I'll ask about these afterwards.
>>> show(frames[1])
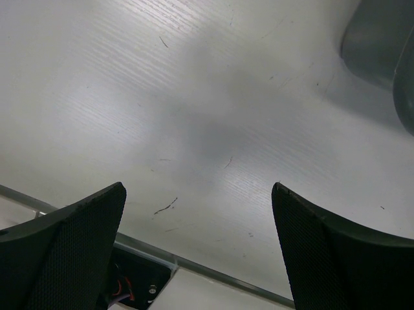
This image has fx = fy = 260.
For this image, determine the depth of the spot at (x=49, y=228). about 0.081 m
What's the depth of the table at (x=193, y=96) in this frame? about 0.270 m
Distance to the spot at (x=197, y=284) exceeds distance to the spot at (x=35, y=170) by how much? about 0.082 m
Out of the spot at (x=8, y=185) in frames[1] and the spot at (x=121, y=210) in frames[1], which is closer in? the spot at (x=121, y=210) in frames[1]
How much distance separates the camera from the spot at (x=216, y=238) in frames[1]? about 0.353 m
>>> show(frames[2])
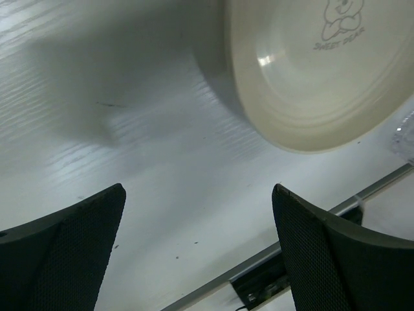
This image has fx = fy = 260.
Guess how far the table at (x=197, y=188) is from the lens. about 0.212 m
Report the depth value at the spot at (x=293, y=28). about 0.164 m
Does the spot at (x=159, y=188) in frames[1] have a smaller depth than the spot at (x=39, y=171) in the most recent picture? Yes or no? no
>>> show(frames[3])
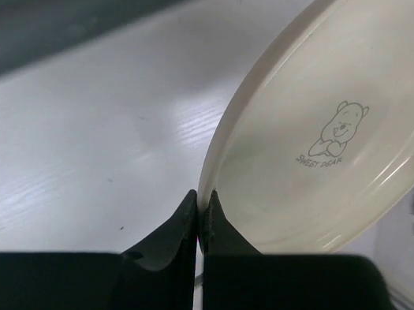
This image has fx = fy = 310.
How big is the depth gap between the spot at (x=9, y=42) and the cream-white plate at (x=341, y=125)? about 0.061 m
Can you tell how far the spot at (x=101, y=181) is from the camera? about 0.311 m
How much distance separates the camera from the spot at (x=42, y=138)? about 0.271 m
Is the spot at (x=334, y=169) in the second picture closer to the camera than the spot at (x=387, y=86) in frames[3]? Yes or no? no
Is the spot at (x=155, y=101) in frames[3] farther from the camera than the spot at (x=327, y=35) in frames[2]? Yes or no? yes
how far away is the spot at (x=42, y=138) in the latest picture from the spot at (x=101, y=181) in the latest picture about 0.068 m
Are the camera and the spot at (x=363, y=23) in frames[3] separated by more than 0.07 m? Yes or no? yes
